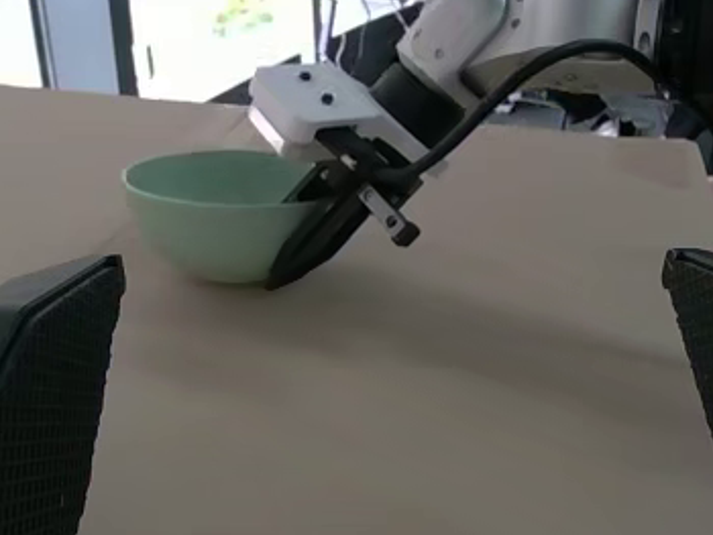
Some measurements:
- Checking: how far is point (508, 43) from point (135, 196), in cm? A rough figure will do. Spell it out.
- twenty-one centimetres
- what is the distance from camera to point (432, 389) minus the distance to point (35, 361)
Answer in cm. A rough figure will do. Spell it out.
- thirty-two centimetres
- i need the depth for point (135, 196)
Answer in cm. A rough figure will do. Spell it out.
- forty-three centimetres
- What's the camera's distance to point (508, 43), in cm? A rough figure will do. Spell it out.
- thirty-six centimetres
